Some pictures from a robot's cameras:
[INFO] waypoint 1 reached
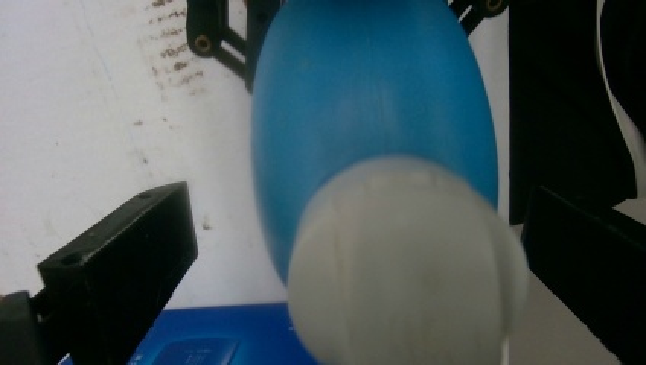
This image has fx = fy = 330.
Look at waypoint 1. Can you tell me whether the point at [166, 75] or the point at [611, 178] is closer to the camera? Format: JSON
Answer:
{"result": "point at [166, 75]"}
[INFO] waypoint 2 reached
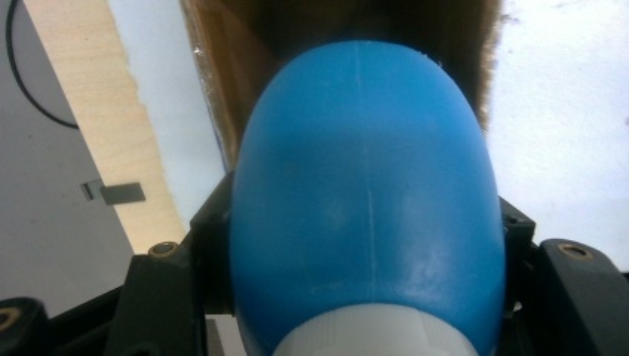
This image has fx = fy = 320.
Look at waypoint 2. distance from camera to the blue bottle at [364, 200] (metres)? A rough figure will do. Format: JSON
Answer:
{"result_m": 0.06}
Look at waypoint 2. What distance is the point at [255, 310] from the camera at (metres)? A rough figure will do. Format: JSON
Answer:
{"result_m": 0.07}
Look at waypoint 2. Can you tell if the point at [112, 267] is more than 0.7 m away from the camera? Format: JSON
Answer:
{"result": true}
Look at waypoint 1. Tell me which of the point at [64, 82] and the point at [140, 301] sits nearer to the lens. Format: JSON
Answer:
{"result": "point at [140, 301]"}
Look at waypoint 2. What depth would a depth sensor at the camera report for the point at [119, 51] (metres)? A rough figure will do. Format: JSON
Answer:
{"result_m": 0.28}
